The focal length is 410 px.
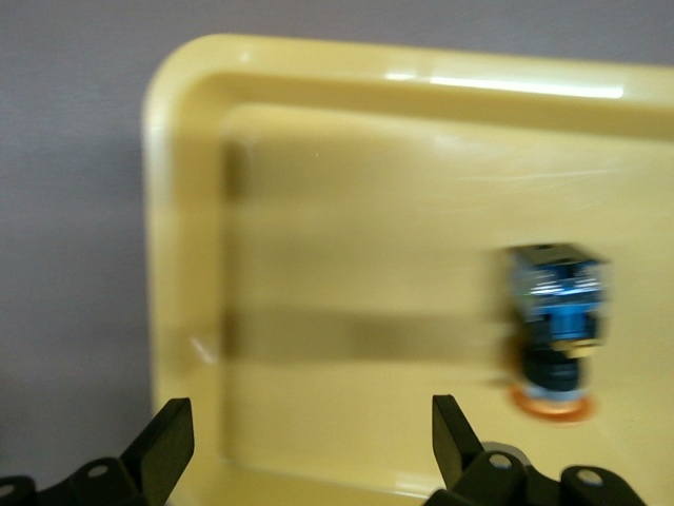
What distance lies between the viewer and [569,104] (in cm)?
16.2

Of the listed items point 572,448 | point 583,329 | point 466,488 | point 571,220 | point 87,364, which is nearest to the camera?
point 466,488

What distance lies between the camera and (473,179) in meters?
0.193

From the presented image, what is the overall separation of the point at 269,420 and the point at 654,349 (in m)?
0.212

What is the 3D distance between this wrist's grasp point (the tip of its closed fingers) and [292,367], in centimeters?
6.9

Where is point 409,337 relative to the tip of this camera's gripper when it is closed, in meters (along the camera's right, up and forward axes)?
(0.048, 0.015, 0.054)

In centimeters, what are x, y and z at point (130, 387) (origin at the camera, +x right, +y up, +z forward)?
(-12.8, -8.1, 24.7)

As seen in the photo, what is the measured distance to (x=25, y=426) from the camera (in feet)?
0.868

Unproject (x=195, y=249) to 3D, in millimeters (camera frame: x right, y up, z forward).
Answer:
(-71, 3, 201)

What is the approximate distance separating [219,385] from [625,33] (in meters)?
0.264

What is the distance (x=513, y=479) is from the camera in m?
0.097

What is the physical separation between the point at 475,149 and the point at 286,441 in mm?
196

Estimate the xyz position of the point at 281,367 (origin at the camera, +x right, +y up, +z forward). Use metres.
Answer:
(-0.033, -0.064, 0.231)

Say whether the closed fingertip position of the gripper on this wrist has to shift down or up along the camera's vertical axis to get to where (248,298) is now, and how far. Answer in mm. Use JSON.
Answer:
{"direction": "up", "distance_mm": 36}

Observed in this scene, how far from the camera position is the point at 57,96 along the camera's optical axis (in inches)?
8.05

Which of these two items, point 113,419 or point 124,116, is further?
point 113,419

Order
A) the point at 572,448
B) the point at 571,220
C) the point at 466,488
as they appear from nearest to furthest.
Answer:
the point at 466,488 → the point at 571,220 → the point at 572,448

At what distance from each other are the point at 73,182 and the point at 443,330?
0.697 feet

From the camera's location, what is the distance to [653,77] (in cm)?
15.3

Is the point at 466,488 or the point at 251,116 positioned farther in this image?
the point at 251,116

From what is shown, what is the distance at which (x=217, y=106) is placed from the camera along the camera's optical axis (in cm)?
18.8

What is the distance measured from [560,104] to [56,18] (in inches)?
9.19

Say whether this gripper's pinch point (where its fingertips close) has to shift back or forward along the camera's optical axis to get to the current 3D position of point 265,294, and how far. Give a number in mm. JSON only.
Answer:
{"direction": "forward", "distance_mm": 57}

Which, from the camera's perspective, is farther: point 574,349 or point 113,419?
point 113,419

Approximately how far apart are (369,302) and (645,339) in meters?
0.141

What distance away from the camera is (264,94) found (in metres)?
0.184

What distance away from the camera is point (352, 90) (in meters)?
0.171
